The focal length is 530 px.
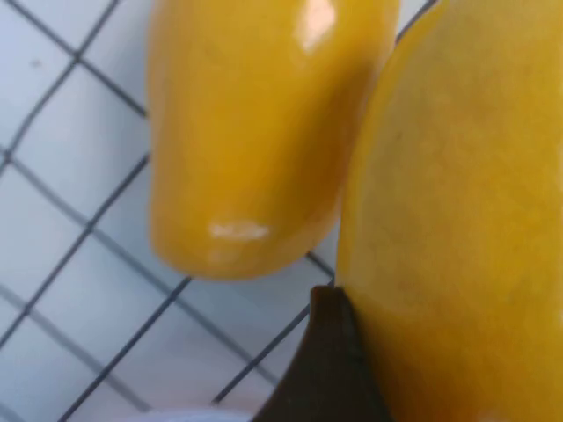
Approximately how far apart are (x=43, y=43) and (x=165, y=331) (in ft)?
0.359

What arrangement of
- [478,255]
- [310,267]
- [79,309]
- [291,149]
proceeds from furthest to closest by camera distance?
[79,309], [310,267], [291,149], [478,255]

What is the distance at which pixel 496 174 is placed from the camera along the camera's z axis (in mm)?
72

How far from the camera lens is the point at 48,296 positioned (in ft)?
0.671

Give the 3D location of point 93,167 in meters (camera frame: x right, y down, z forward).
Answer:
(-0.065, -0.018, 0.188)

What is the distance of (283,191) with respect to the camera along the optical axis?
0.478ft

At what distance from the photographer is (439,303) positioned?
0.077 m

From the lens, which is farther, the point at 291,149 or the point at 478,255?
the point at 291,149

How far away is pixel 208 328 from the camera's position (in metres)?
0.195

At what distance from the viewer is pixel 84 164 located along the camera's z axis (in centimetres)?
18.9

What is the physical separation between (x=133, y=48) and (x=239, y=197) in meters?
0.074

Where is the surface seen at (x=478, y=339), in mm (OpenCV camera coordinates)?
(27, 17, 73)

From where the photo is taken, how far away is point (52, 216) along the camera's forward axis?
19.6 cm

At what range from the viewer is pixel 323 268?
182mm

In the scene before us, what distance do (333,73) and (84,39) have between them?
92mm

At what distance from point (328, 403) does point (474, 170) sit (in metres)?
0.037

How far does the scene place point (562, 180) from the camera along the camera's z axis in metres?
0.067

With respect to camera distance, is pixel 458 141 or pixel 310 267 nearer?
pixel 458 141

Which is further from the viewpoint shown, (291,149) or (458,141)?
(291,149)

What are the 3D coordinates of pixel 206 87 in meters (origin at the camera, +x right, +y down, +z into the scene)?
(-0.019, -0.034, 0.138)

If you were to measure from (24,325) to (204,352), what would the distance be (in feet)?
0.241

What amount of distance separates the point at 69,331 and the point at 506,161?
183mm

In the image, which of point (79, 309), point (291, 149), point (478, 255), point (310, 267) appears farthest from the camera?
point (79, 309)
